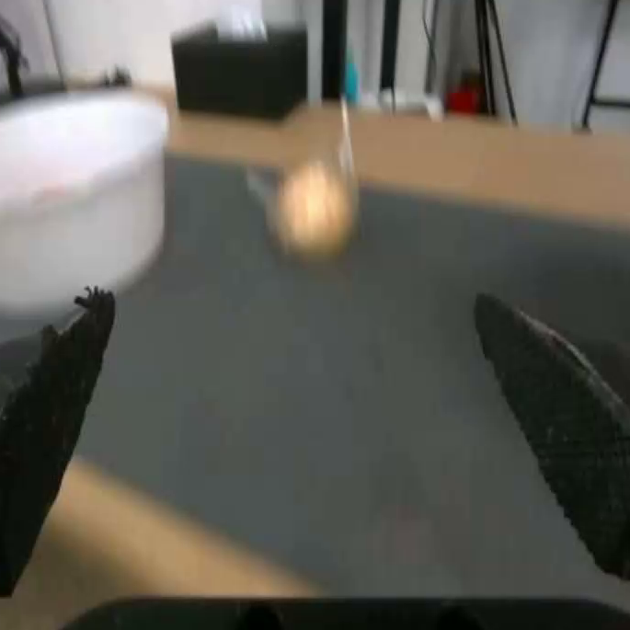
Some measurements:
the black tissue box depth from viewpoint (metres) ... 0.72
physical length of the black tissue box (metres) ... 0.22
